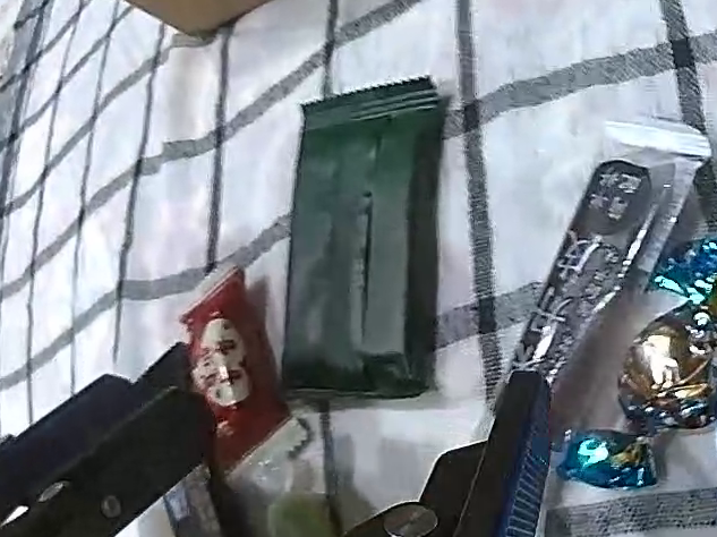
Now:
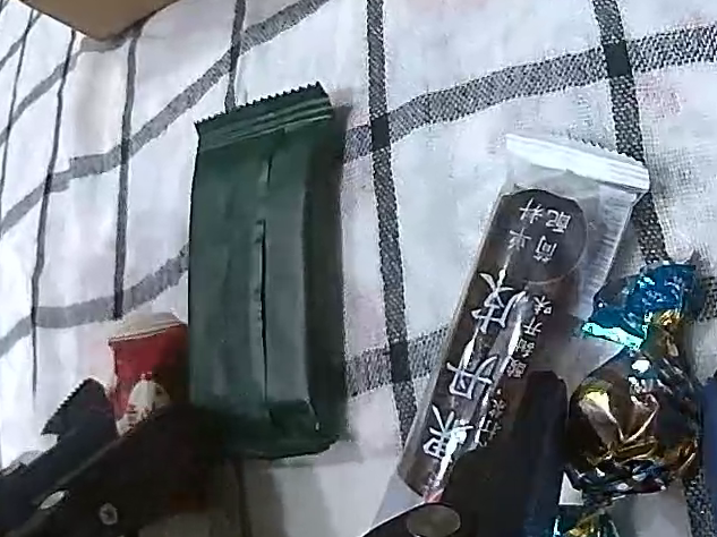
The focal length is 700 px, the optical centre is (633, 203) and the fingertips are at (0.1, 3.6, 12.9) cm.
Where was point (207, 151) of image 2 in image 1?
[313, 131]
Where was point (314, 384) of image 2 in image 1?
[411, 335]
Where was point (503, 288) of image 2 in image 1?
[585, 242]
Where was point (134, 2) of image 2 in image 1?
[229, 1]
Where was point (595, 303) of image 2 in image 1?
[661, 258]
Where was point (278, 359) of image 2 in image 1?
[373, 315]
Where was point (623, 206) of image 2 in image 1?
[688, 174]
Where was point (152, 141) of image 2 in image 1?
[247, 126]
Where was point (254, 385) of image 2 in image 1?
[351, 339]
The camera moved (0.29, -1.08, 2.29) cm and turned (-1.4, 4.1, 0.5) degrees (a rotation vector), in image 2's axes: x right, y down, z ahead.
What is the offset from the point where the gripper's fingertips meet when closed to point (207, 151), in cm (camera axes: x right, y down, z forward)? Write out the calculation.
Same point in image 1: (313, 131)
Lens distortion: too large to triangulate
Depth by eye: about 16.6 cm
Right of the camera: about -11.7 cm
Down from the camera: about -1.4 cm
Offset = (right, down, depth) - fingertips = (-11.7, -1.4, 16.6) - (0.1, 3.6, 12.9) = (-11.8, -5.0, 3.7) cm
Between the fingers? no
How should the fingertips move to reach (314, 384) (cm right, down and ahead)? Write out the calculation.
Same point in image 1: (411, 335)
Lens distortion: too large to triangulate
Depth by eye: about 14.1 cm
Right of the camera: about -7.1 cm
Down from the camera: about 4.1 cm
Offset = (right, down, depth) - fingertips = (-7.1, 4.1, 14.1) - (0.1, 3.6, 12.9) = (-7.2, 0.5, 1.2) cm
Between the fingers? no
